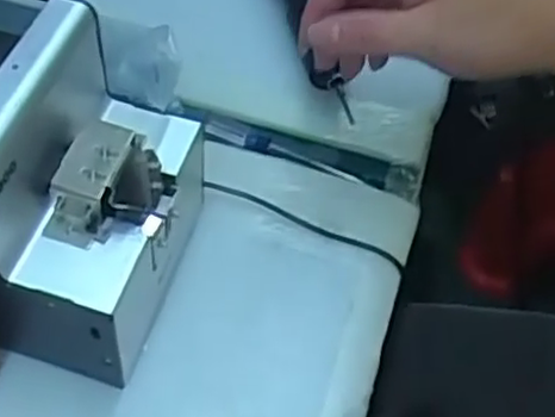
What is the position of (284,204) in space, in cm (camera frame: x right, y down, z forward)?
(0.4, -0.3, 48.8)

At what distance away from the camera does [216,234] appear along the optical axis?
0.474 m

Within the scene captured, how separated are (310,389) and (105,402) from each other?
10.5 centimetres

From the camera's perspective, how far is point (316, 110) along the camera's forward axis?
0.548 m

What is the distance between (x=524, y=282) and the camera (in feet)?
4.212

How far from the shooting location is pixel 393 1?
433mm

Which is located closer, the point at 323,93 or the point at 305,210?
the point at 305,210

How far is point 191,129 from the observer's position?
16.70 inches

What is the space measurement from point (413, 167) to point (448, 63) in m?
0.100

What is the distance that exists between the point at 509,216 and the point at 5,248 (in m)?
1.073

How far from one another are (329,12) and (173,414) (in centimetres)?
22.9

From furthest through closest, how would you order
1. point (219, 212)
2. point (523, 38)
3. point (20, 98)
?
point (219, 212), point (523, 38), point (20, 98)

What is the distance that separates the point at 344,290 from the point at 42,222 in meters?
0.176

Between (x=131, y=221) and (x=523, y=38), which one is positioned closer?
(x=131, y=221)

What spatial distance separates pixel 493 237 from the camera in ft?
4.508

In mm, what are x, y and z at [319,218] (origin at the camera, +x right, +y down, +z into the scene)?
(25, 6, 484)

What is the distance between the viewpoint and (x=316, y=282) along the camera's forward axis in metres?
0.465

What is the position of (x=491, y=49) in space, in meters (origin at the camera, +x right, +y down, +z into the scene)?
(0.111, -0.084, 0.430)

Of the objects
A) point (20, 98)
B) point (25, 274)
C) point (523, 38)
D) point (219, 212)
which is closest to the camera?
point (20, 98)

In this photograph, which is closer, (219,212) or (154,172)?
(154,172)

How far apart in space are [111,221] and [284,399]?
0.425ft

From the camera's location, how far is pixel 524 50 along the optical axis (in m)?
0.430

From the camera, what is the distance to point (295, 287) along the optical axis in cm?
46.4
